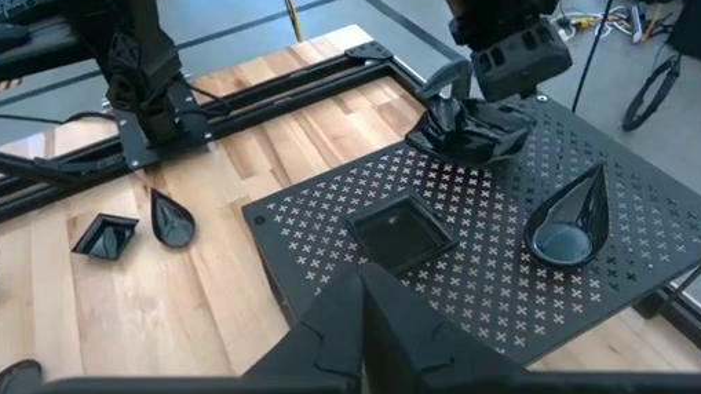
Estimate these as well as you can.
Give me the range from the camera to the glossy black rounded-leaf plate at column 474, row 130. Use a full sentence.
In camera coordinates, the glossy black rounded-leaf plate at column 474, row 130 has a depth of 38.5cm.
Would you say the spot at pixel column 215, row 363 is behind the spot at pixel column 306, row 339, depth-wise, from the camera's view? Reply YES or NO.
YES.
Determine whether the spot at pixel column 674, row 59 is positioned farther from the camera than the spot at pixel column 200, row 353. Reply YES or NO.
YES.
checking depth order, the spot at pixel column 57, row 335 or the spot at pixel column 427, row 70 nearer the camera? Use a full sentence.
Of the spot at pixel column 57, row 335 and the spot at pixel column 427, row 70, the lower depth value goes to the spot at pixel column 57, row 335.
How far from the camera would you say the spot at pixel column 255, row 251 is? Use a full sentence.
The distance from the camera to the spot at pixel column 255, row 251 is 51.4cm.
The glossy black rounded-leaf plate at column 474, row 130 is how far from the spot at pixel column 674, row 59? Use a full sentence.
The distance separating the spot at pixel column 674, row 59 and the glossy black rounded-leaf plate at column 474, row 130 is roughly 175.4cm.
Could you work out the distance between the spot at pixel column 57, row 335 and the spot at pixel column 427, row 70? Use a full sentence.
distance from the spot at pixel column 57, row 335 to the spot at pixel column 427, row 70 is roughly 210.6cm
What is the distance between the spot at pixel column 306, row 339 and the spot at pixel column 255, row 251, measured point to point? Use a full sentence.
The estimated distance from the spot at pixel column 255, row 251 to the spot at pixel column 306, row 339 is 46.2cm.
